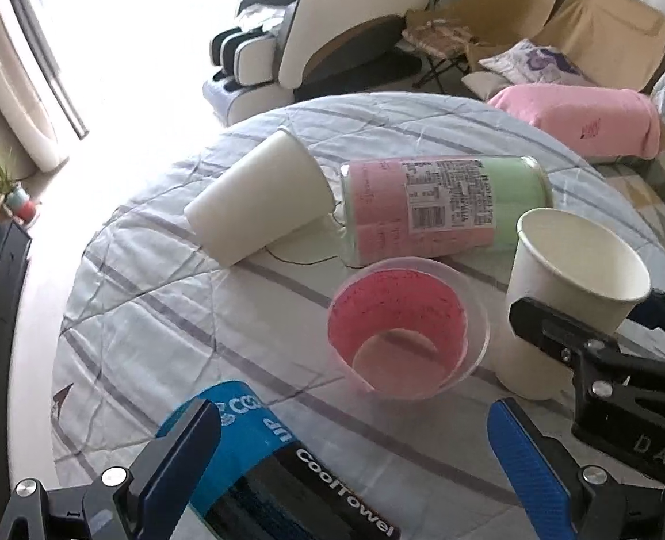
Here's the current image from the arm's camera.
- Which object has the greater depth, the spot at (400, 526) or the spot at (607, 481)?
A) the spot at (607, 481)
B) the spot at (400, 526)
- B
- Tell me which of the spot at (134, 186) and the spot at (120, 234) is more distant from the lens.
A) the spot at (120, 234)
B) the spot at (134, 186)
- B
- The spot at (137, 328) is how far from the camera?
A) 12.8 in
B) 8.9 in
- B
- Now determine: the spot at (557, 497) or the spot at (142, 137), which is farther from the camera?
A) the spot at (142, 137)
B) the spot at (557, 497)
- A
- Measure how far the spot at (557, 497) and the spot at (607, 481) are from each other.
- 0.5 in
